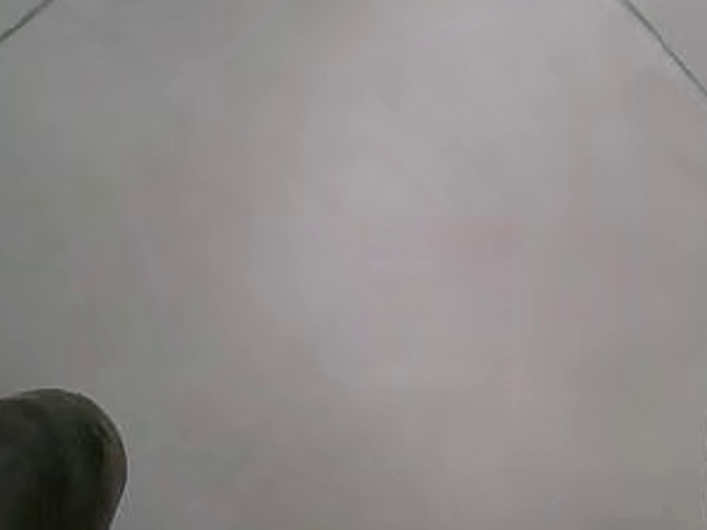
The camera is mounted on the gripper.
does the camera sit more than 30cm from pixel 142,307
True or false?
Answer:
true
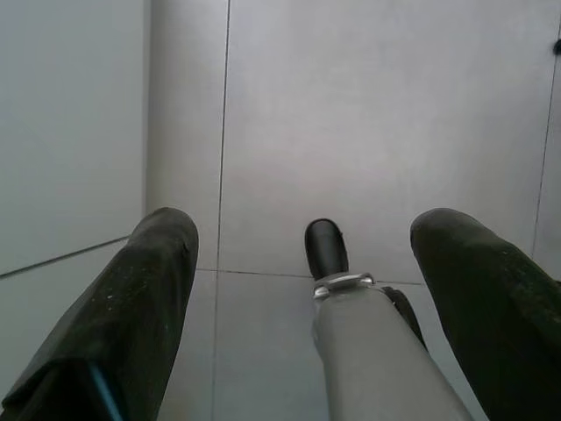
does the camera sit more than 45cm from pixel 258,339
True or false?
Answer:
true
